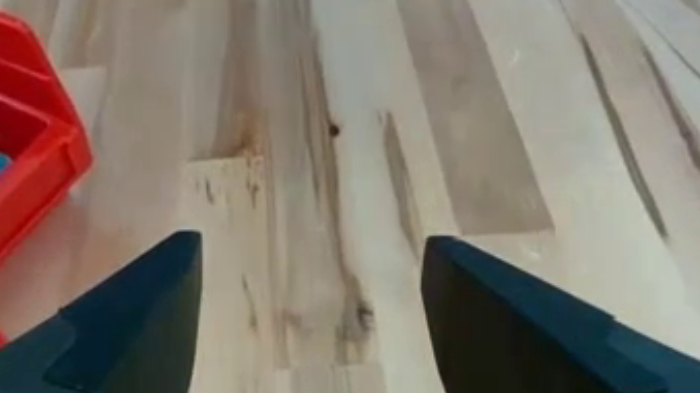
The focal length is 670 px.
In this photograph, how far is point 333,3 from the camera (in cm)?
42.5

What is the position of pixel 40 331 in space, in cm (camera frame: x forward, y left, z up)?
(6.9, 3.3, -1.5)

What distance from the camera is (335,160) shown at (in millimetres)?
347

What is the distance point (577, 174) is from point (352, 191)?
11.0cm

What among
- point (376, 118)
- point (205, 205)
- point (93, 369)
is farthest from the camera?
point (376, 118)

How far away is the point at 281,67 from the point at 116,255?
5.87 inches

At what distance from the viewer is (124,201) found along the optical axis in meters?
0.326

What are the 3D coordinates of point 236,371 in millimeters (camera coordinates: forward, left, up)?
(278, 48, -72)

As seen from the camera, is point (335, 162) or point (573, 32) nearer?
point (335, 162)

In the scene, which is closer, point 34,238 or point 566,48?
point 34,238

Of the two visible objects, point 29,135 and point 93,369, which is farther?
point 29,135

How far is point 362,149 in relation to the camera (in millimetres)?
351

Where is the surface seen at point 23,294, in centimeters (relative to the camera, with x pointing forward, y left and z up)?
(29.2, 15.0, -4.6)

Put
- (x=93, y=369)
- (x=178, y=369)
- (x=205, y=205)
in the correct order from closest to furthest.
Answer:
(x=93, y=369) → (x=178, y=369) → (x=205, y=205)

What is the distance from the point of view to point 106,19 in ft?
1.350

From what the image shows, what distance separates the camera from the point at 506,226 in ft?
1.073

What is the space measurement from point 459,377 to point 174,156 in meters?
0.275

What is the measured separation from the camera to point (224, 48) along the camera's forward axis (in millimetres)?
396

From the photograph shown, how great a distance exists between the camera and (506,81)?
386mm

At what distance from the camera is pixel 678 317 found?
0.303m

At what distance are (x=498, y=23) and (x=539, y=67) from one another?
0.138 ft

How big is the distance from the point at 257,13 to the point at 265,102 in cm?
8.1

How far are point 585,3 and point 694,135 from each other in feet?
0.373
